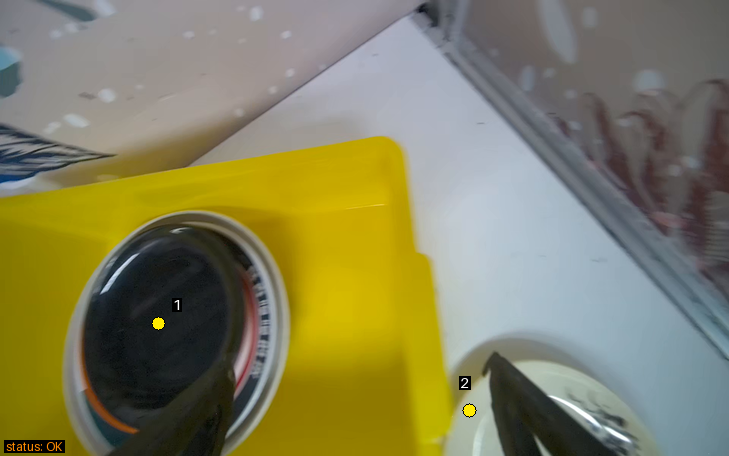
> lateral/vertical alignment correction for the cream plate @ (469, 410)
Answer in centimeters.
9 to the right and 13 down
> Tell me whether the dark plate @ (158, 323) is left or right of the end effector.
left
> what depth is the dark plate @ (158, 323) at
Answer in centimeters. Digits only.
23
